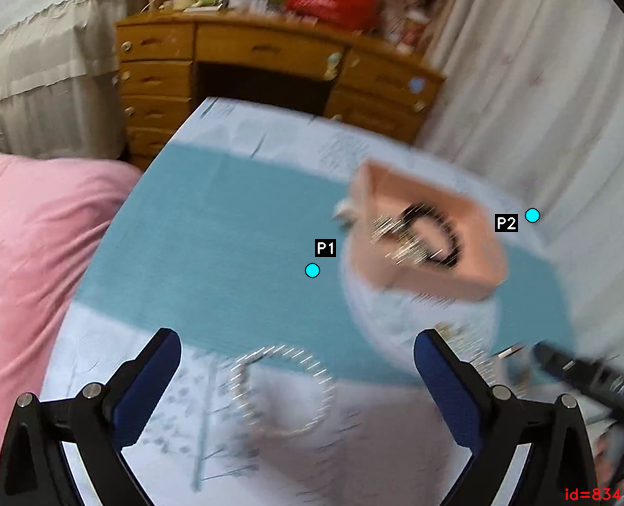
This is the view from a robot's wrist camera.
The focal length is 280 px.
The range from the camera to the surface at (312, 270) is 25.1 centimetres.
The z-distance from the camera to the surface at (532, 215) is 47.5 centimetres.
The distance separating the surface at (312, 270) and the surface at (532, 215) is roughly 54.4 centimetres.
